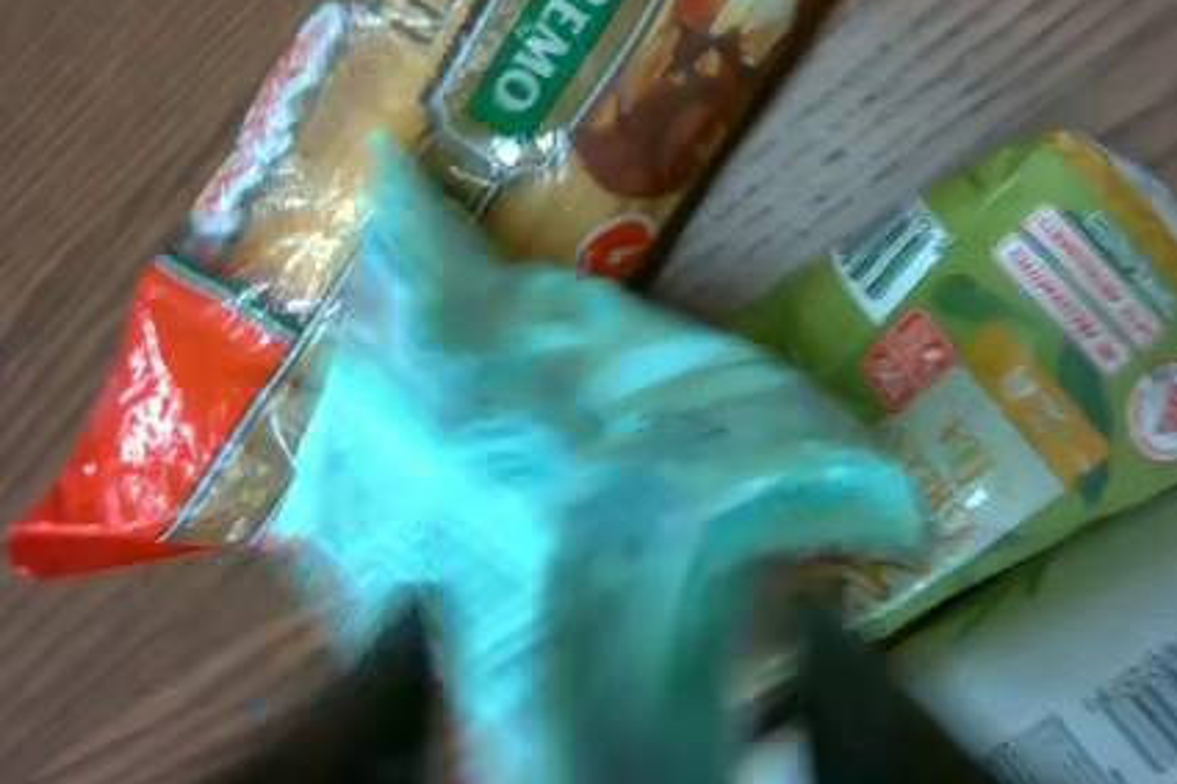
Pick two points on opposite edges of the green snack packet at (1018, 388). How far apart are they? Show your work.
Real size ≈ 5.5 cm
Opposite edges: (922, 200), (1086, 521)
Apparent size = √((1086 - 922)² + (521 - 200)²) = 360 px
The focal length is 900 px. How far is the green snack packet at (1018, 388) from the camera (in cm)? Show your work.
Depth = focal length · real size / apparent size = 900 · 5.5 / 360 = 13.8 cm
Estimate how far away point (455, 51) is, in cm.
15.9
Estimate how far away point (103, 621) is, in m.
0.259
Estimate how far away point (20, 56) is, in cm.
25.9
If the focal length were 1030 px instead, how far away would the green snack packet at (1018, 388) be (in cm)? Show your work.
Depth = focal length · real size / apparent size = 1030 · 5.5 / 360 = 15.7 cm
